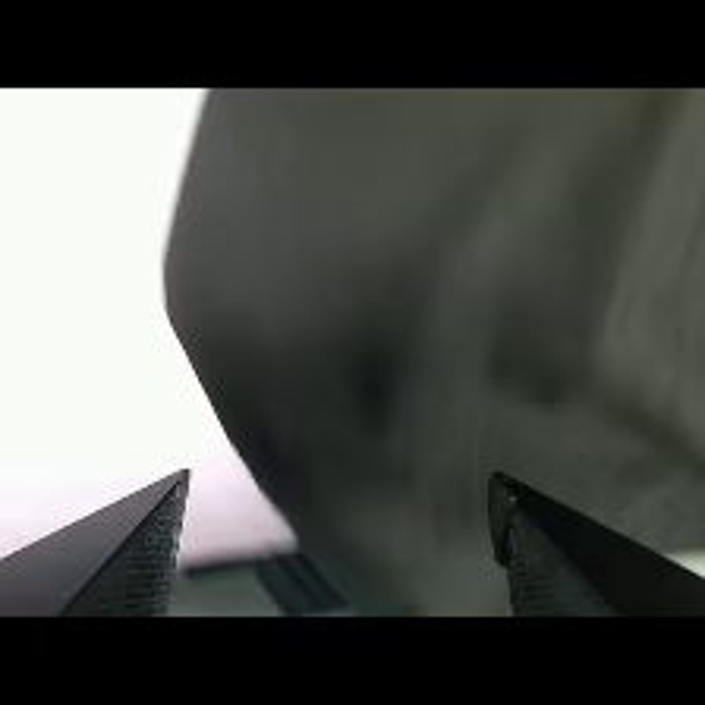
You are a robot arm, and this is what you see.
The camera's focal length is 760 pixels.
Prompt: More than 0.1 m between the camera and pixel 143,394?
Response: Yes.

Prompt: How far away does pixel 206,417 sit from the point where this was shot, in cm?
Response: Approximately 22.2 cm.

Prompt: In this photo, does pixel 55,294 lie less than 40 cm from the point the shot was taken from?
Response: Yes.

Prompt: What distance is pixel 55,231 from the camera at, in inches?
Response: Depth: 7.0 in.

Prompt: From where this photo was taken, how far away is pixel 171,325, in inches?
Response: 8.0 in or so.

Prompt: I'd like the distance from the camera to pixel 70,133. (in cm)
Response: About 17.2 cm from the camera.

